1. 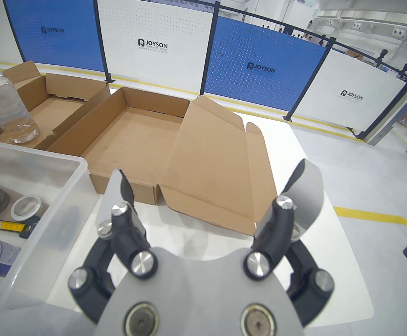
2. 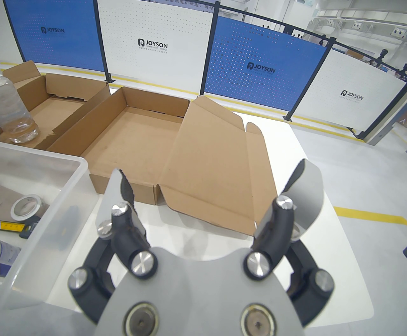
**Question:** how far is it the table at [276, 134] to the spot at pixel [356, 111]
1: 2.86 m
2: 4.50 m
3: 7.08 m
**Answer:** 1: 2.86 m

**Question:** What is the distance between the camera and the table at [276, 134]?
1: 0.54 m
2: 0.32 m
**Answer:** 1: 0.54 m

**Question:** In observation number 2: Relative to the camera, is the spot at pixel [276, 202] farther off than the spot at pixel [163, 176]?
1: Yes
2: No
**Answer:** 2: No

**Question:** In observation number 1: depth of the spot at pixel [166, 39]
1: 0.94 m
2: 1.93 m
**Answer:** 2: 1.93 m

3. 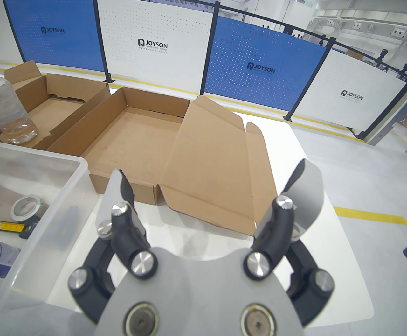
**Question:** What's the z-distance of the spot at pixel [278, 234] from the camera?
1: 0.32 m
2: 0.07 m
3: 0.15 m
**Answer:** 2: 0.07 m

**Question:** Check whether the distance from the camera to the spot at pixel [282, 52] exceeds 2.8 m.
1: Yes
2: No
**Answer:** 2: No

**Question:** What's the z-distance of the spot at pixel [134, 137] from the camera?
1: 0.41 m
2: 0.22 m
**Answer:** 1: 0.41 m

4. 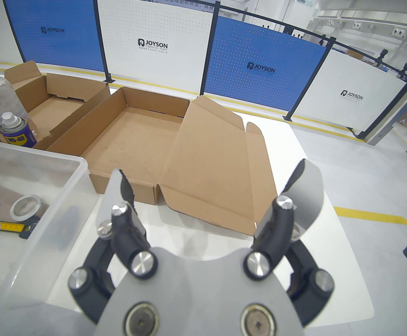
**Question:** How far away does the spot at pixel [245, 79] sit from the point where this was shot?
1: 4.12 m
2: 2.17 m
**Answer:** 2: 2.17 m

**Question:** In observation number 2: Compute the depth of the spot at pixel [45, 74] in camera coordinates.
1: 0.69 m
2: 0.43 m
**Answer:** 2: 0.43 m

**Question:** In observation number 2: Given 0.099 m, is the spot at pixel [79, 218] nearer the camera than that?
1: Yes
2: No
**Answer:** 2: No

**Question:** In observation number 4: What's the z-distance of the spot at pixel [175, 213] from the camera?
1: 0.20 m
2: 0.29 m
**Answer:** 2: 0.29 m

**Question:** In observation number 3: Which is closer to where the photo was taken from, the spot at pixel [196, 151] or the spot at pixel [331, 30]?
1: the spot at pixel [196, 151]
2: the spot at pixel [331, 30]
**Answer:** 1: the spot at pixel [196, 151]

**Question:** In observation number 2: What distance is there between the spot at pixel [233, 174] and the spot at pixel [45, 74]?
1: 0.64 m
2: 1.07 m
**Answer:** 1: 0.64 m

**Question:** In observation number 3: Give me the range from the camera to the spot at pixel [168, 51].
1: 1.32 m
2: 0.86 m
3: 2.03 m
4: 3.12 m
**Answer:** 3: 2.03 m

